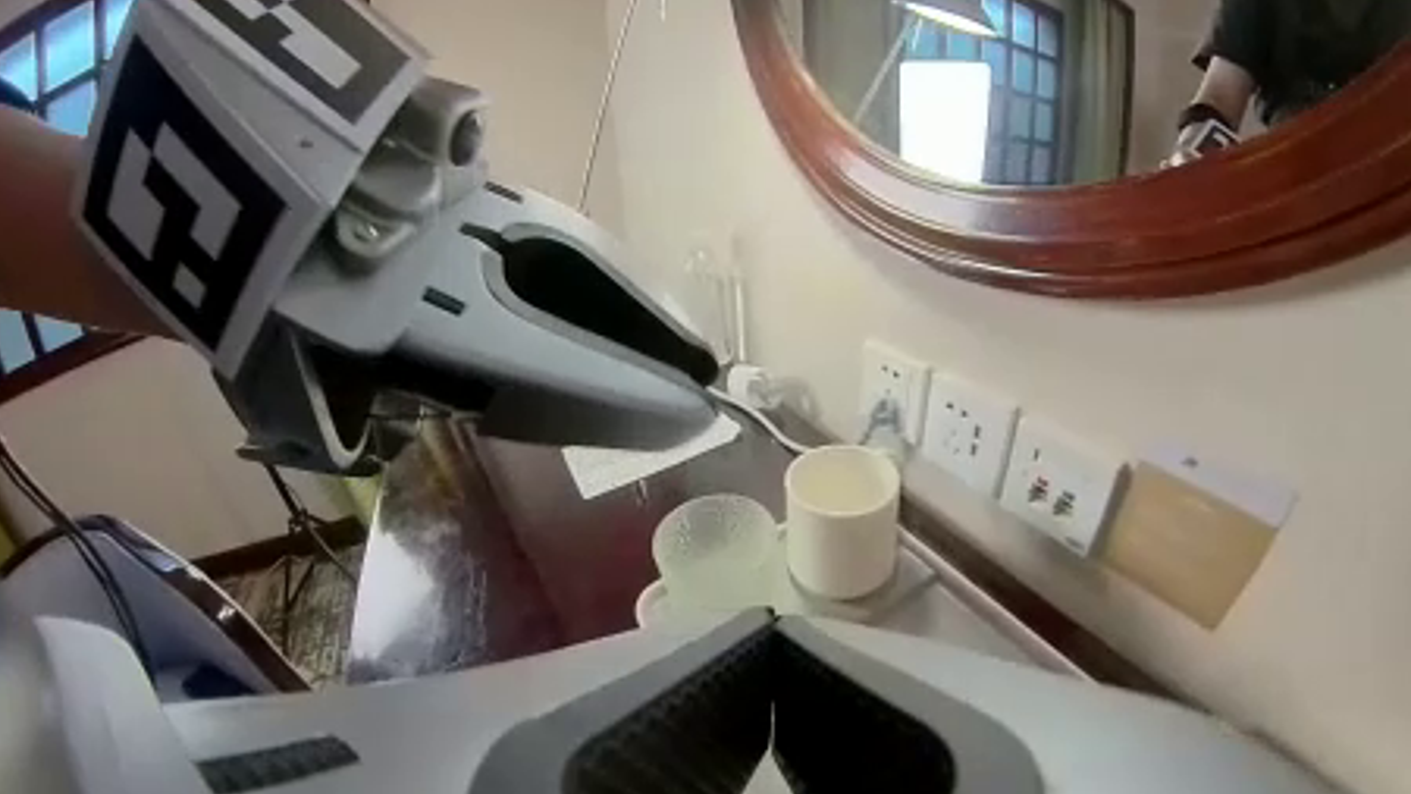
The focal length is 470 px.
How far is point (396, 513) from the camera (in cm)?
47.2
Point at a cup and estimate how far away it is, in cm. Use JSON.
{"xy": [838, 488], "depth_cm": 34.8}
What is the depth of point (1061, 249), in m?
0.268
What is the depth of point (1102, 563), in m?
0.303
